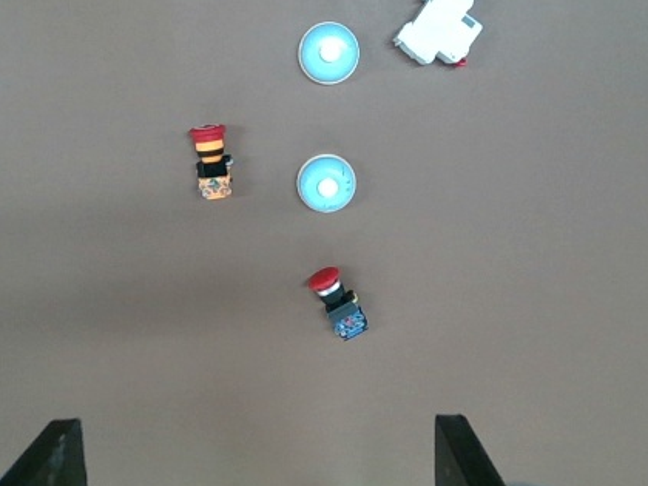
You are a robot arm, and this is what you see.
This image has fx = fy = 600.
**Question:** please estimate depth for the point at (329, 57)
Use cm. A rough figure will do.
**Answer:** The camera is 61 cm from the point at (329, 57).

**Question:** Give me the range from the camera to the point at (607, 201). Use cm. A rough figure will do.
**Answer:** Around 68 cm.

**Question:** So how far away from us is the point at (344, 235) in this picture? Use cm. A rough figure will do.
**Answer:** About 68 cm.

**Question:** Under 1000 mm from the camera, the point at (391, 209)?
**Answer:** yep

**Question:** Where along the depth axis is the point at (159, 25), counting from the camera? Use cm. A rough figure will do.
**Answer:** Approximately 61 cm.

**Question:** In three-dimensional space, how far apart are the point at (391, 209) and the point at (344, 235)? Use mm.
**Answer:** Just about 60 mm.

